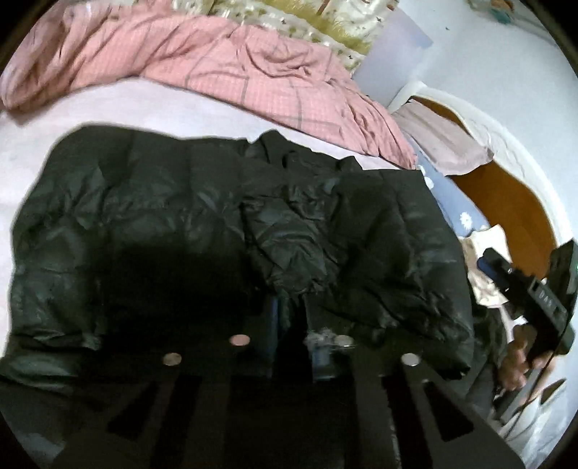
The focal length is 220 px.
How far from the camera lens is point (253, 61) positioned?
405mm

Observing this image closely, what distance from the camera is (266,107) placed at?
1.173 ft

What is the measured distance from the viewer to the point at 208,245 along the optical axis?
0.121 meters

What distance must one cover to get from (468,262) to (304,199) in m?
0.497

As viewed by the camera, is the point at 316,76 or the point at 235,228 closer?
the point at 235,228

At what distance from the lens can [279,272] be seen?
0.442 ft

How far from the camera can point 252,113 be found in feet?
1.195

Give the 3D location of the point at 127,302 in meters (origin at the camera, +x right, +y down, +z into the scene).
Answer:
(-0.077, 0.030, 0.084)

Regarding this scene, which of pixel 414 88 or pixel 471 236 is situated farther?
pixel 414 88

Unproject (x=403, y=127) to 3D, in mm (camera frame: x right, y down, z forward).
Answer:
(534, -520, 822)

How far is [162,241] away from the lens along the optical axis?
102 mm

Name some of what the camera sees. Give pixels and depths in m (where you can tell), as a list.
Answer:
- headboard (506, 201)
- black puffer jacket (180, 223): 0.114 m

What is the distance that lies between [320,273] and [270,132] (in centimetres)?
19.3

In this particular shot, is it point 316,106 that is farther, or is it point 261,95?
point 316,106

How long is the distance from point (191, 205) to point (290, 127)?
0.337 m

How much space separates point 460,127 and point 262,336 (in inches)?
50.86

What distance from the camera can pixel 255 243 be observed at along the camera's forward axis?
141mm

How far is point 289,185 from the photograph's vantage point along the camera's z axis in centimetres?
18.5
